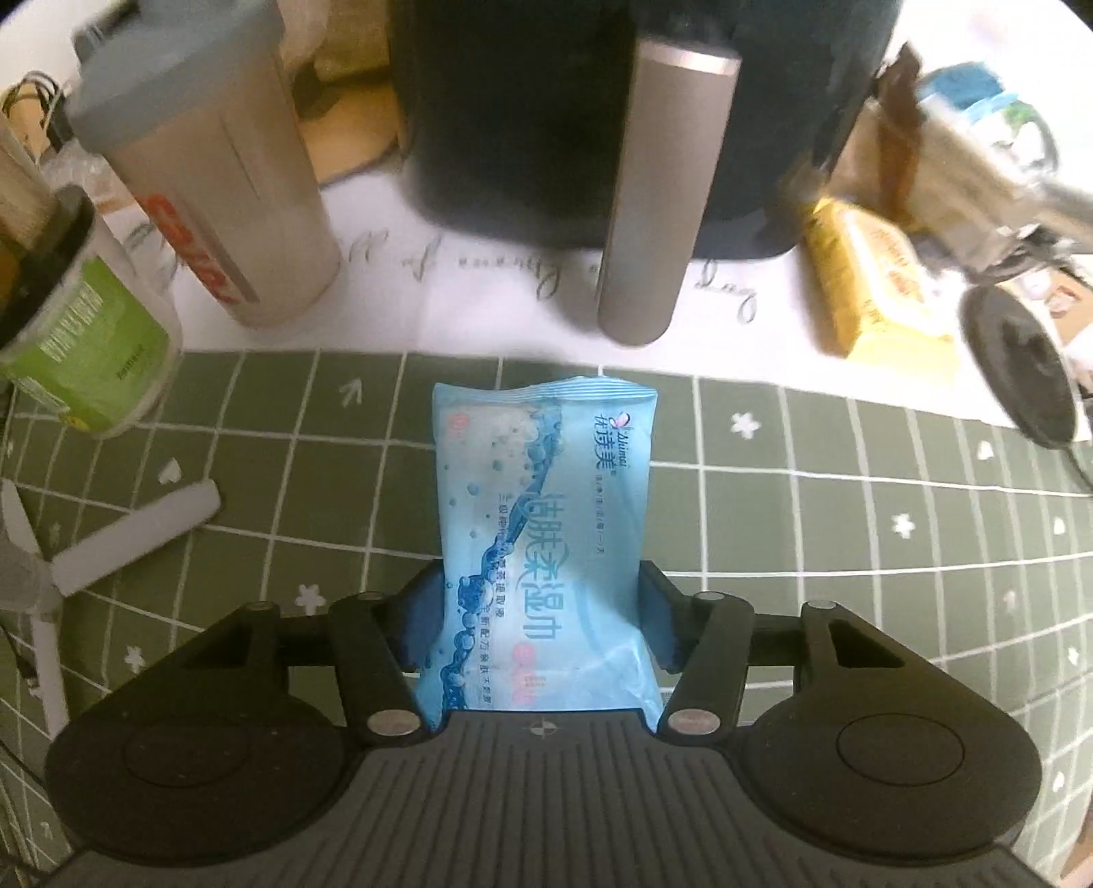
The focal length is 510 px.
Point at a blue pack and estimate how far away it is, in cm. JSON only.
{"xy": [540, 470], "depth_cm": 14.8}
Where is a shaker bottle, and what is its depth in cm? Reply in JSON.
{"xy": [184, 100], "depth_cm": 10.3}
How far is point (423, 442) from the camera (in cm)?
22.4
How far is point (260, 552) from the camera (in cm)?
20.0
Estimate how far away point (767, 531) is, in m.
0.215
